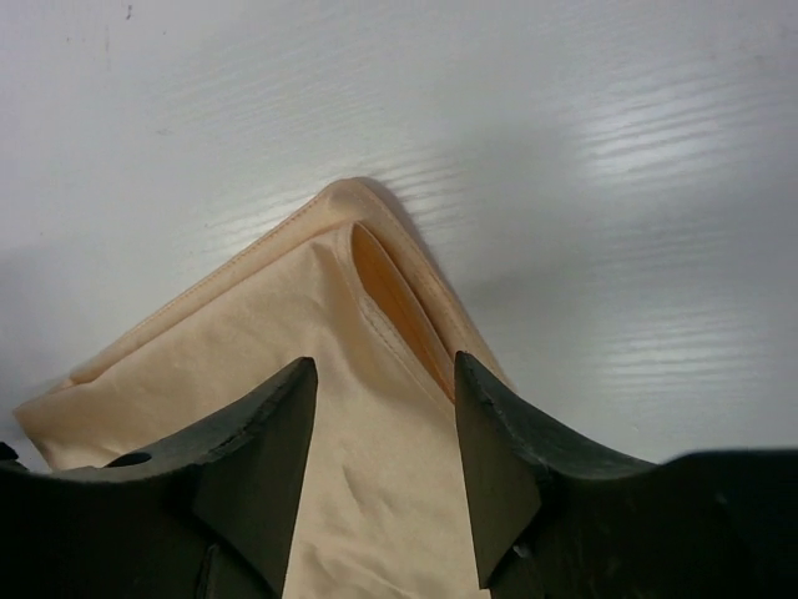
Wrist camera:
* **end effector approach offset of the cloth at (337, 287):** 5.9 cm
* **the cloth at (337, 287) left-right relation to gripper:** Left
